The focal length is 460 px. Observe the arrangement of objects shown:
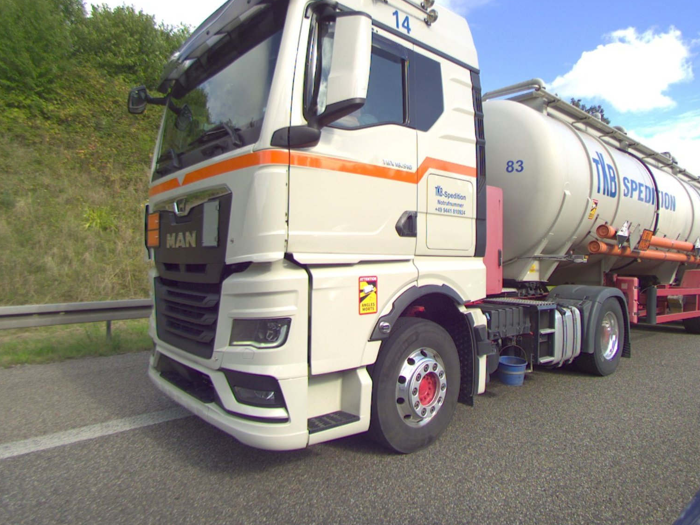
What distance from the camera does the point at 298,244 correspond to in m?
2.80

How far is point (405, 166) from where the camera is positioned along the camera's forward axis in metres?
3.36

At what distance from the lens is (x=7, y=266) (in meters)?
10.1

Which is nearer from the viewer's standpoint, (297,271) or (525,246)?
(297,271)

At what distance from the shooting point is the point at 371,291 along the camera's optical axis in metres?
3.14

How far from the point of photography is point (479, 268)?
3969mm

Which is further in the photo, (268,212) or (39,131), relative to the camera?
(39,131)

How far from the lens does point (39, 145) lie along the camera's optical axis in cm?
1506

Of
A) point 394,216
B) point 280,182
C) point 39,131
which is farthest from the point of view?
point 39,131

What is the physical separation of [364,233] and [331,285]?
0.44 meters

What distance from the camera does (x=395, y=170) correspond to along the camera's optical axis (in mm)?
3290

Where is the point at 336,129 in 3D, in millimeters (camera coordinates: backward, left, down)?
(-2968, 90, -831)

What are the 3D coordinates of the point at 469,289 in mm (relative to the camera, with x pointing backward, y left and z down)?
(-3855, -1004, 213)

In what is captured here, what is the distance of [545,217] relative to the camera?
17.8 feet

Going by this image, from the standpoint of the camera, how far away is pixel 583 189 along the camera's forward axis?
5.69 m

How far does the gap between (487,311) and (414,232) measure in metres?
1.50

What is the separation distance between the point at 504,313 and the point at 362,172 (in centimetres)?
231

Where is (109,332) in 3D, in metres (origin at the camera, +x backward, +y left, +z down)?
(-7.57, 3.92, 1.11)

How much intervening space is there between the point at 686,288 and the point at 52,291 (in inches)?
488

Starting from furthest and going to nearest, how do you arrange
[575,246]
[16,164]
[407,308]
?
[16,164], [575,246], [407,308]

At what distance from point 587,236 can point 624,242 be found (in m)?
0.44

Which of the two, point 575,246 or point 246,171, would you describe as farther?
point 575,246

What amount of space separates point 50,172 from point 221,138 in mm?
13675
